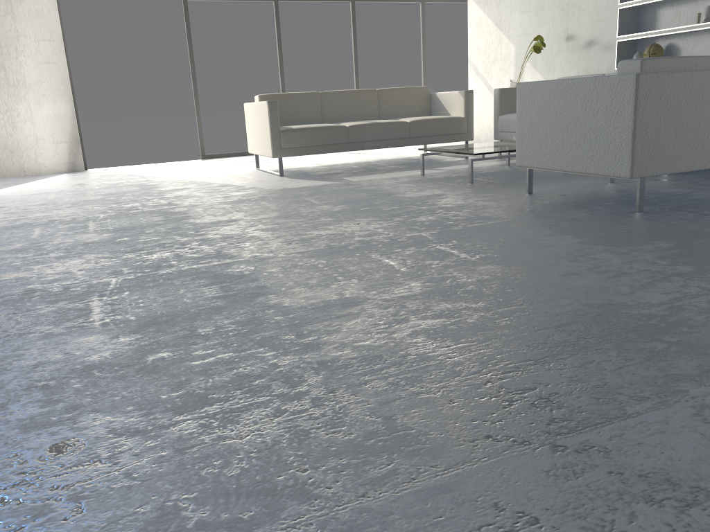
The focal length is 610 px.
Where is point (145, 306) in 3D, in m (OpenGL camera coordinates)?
(-0.61, -0.12, -1.79)

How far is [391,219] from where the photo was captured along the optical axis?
289 cm

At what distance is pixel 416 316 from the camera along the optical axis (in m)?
1.58

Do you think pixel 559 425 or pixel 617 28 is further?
pixel 617 28

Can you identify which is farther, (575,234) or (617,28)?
(617,28)

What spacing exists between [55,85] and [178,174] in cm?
190

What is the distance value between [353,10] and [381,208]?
5.09 metres

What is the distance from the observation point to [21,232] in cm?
310

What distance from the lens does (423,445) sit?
989 millimetres

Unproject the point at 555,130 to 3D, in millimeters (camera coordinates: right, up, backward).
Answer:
(983, 666, -3023)

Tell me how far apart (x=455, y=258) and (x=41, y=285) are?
1.42 m

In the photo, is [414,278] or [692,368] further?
[414,278]

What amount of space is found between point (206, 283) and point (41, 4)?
5.48 meters

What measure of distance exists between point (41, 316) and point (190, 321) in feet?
1.54

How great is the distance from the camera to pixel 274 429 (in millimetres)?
1063

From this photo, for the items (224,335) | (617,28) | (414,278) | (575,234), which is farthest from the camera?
(617,28)

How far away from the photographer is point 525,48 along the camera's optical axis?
6.13 metres

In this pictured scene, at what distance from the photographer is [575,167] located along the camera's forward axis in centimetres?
293

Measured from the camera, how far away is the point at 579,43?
17.9 feet

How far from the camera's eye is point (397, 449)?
0.98 metres

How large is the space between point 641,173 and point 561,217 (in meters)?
0.38

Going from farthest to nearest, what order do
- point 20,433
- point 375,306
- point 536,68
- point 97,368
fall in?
point 536,68 → point 375,306 → point 97,368 → point 20,433

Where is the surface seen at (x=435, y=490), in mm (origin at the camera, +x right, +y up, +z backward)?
(115, -319, -875)
